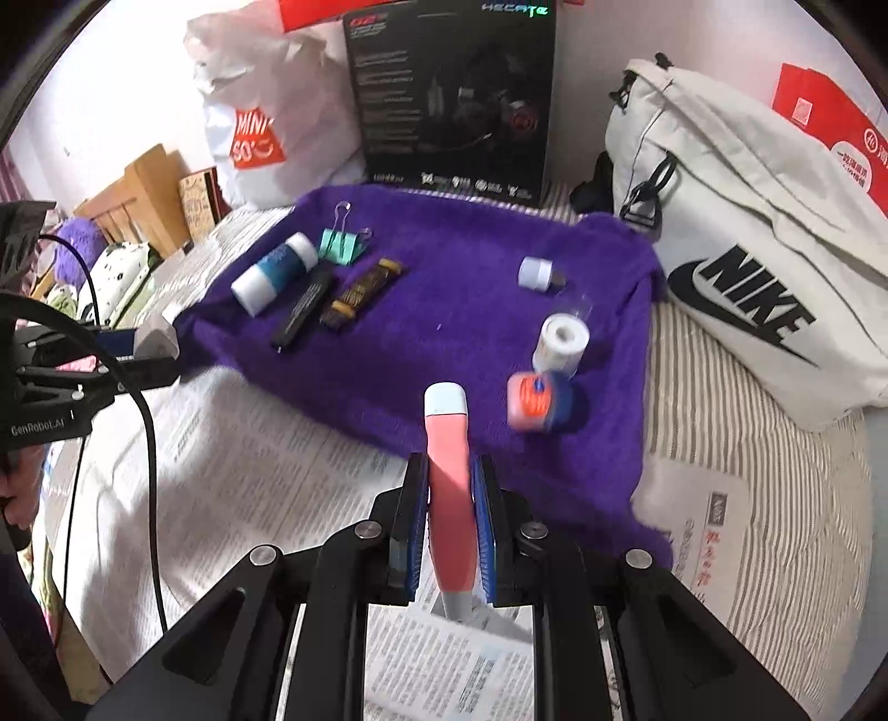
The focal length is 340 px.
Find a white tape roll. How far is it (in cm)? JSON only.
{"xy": [565, 336], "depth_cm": 19.1}
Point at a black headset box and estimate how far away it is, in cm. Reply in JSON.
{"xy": [420, 131], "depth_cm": 28.8}
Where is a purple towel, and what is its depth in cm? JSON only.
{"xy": [458, 319], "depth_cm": 23.8}
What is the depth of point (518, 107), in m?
0.236
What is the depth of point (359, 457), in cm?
19.2
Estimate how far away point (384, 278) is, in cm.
25.4
